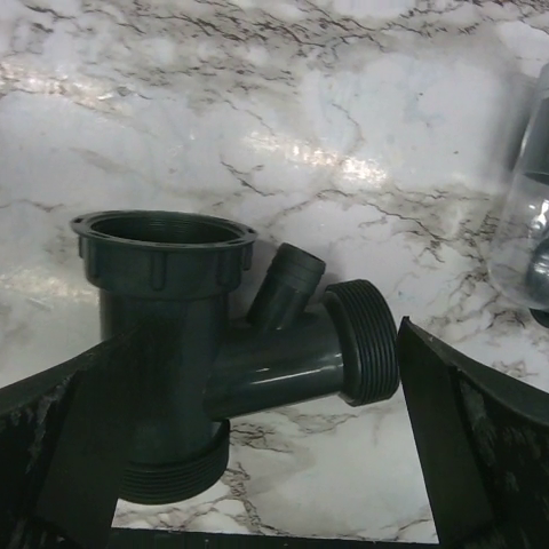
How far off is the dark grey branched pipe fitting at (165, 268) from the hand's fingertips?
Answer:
Roughly 1.7 inches
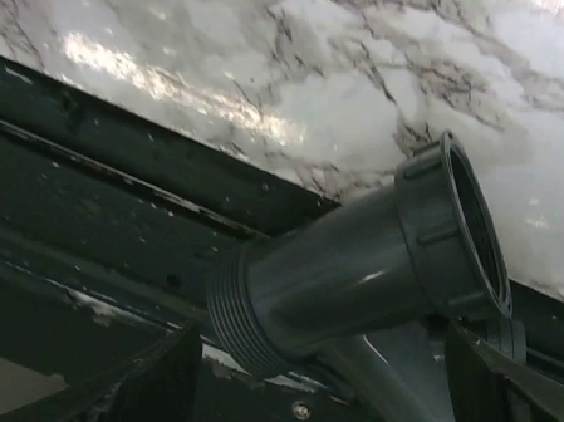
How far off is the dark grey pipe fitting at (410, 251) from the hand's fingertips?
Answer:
Roughly 1.6 inches
